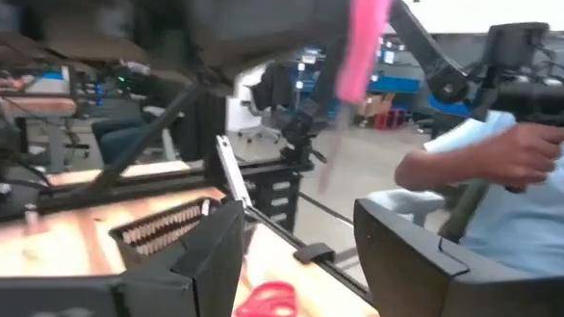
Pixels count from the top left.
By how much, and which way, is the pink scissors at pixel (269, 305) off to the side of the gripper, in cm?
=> left 1.7 cm
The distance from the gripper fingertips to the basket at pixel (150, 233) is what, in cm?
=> about 34.3 cm
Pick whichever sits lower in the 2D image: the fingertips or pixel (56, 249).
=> pixel (56, 249)
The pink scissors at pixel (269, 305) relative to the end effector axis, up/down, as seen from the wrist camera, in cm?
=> down 20.7 cm
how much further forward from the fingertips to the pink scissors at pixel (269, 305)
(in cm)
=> about 16.4 cm
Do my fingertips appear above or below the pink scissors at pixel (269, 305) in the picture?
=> above
